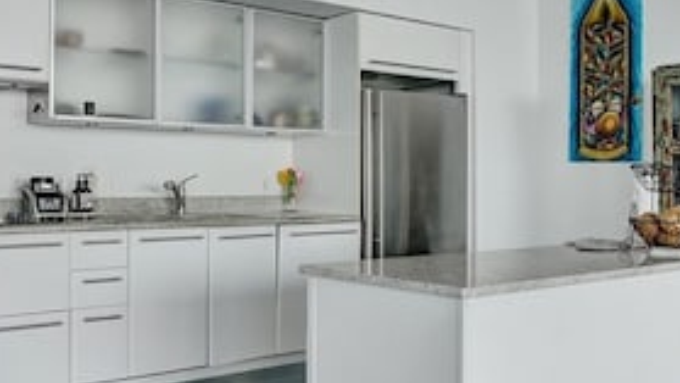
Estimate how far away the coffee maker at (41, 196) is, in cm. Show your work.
Edge pixels: (20, 198), (67, 198)
True size ≈ 23.5 cm
Size in the image = 67 − 20 = 47 px
Focal length ≈ 740 px
Depth = focal length × true size ÷ size in the image = 740 × 23.5 ÷ 47 = 370.0 cm
